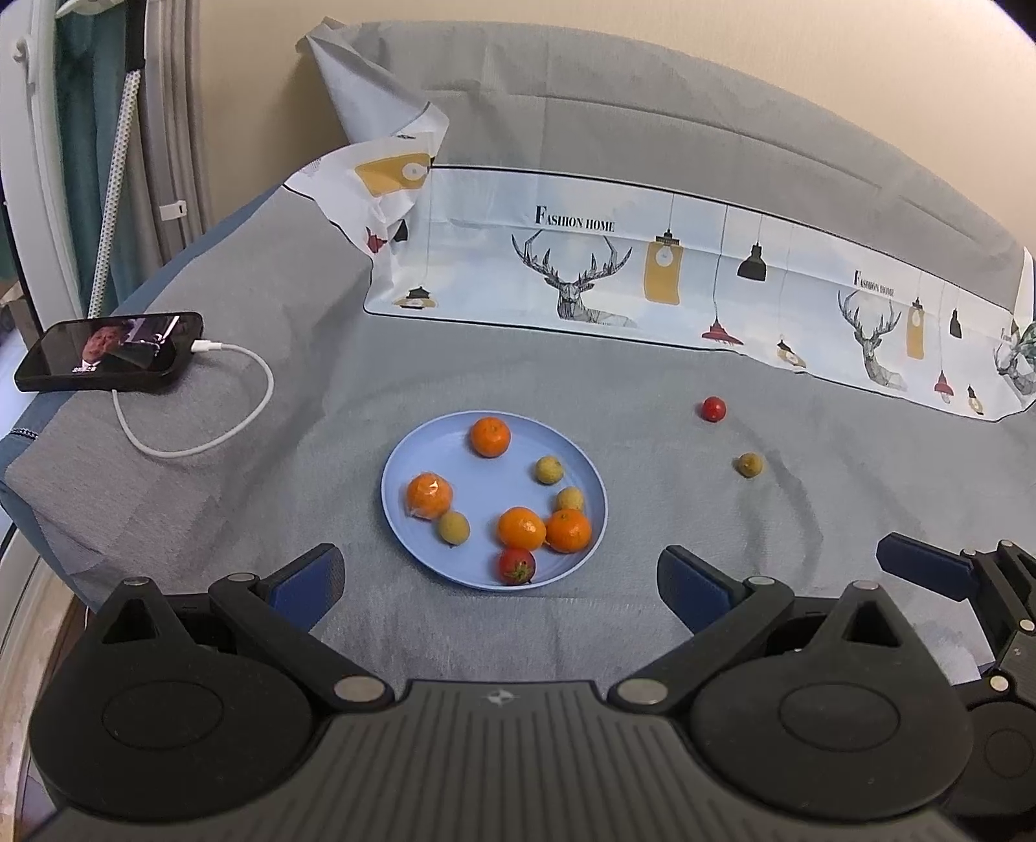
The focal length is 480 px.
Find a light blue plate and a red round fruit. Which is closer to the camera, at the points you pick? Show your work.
Light blue plate: at (487, 486), depth ≈ 44.0 cm
Red round fruit: at (516, 565), depth ≈ 35.6 cm
Depths: 35.6 < 44.0
Answer: red round fruit
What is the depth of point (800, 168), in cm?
61.7
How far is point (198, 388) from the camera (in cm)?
27.9
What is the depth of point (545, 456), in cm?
45.6
